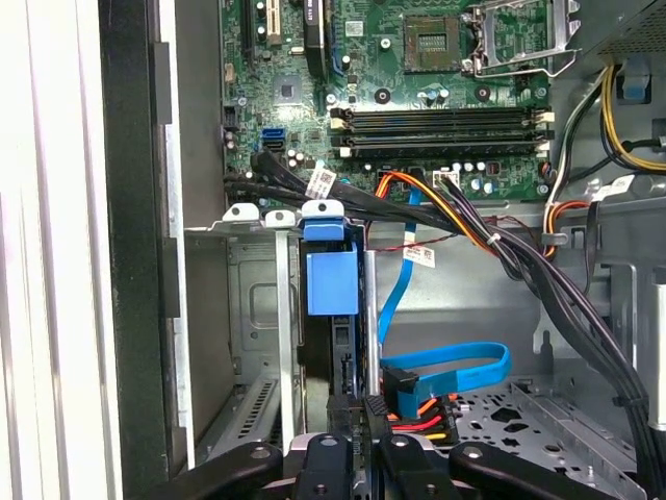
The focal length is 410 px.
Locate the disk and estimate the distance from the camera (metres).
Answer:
(331,282), 0.174 metres

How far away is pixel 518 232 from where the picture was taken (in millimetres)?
323

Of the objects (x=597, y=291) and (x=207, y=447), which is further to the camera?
(x=597, y=291)

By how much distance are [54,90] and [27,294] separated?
0.170 metres

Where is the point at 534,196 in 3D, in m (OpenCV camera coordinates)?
(0.155, -0.045, 0.312)

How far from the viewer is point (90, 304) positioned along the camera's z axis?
339mm

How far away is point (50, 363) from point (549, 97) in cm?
45.4

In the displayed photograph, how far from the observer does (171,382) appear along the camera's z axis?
16.4 cm

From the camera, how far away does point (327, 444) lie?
10.9 centimetres

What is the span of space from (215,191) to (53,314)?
18.6cm

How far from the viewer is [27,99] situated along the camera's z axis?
0.335m

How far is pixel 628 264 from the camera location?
0.762 feet

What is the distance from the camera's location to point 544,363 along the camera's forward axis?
33.0cm

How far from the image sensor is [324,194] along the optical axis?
0.246m

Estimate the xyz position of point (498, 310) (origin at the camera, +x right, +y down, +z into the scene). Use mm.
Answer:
(136, 44, 332)

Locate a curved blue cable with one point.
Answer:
[470,376]

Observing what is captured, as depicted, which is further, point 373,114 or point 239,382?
point 239,382

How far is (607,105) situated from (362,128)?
0.171 m

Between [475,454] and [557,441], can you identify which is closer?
[475,454]
